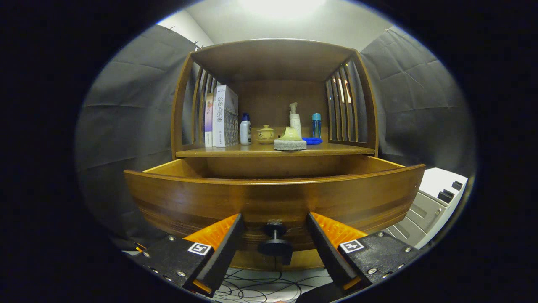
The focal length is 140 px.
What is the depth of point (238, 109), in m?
0.614
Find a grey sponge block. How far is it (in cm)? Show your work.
Position in the image: (283, 144)
Endpoints: (274, 144), (306, 145)
Size in pixels = √((306 - 274)² + (145 - 144)²) = 32 px
Actual size ≈ 7.0 cm
Distance = focal length · actual size / size in pixels = 140 · 7.0 / 32 = 30.6 cm
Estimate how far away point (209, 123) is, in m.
0.453
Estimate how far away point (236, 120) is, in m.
0.548
